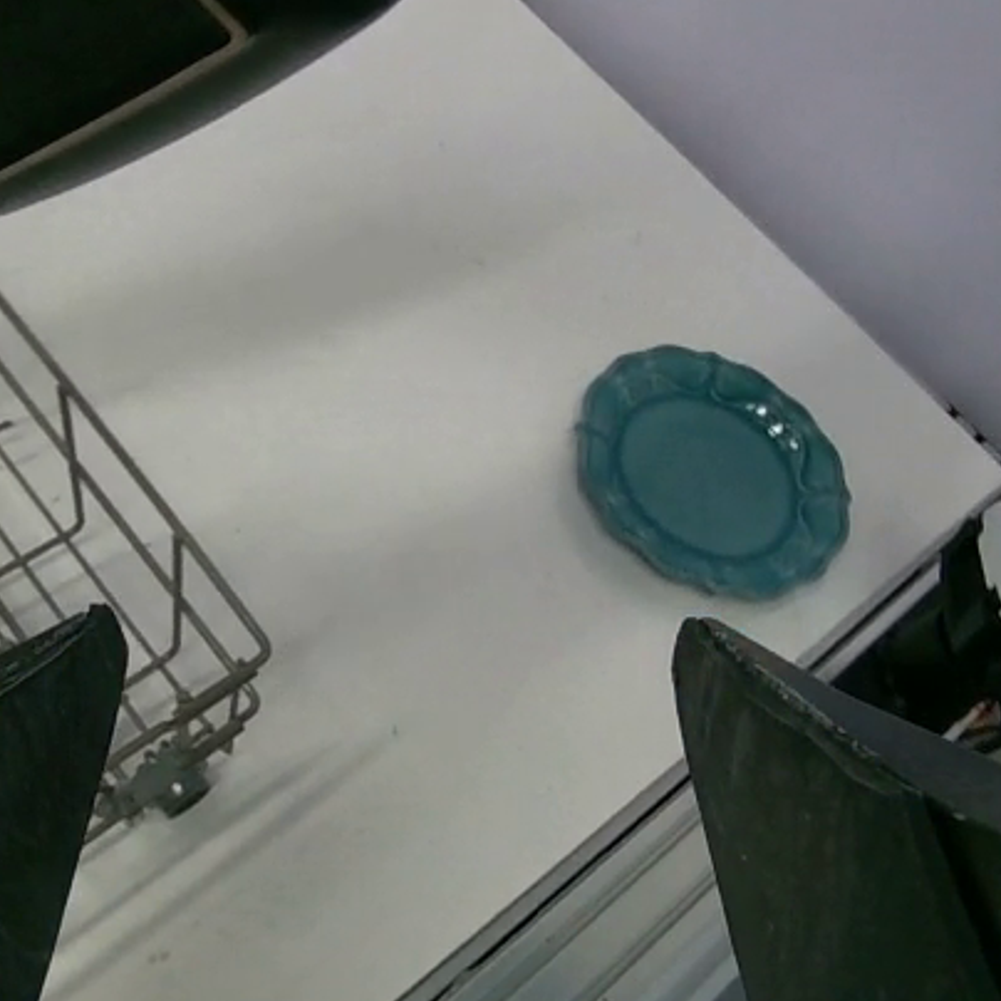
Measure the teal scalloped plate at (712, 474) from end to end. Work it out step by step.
Real size ~ 20.0 cm
Endpoints: (598, 381), (827, 567)
Size in pixels = sqrt((827 - 598)**2 + (567 - 381)**2) = 295 px
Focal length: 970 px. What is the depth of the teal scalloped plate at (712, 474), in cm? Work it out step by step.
Depth = focal length * real size / size in pixels = 970 * 20.0 / 295 = 65.8 cm
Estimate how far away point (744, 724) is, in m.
0.12
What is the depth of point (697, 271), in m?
0.80
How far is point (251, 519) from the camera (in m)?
0.59
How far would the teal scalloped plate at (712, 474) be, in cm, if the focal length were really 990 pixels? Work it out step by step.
Depth = focal length * real size / size in pixels = 990 * 20.0 / 295 = 67.1 cm
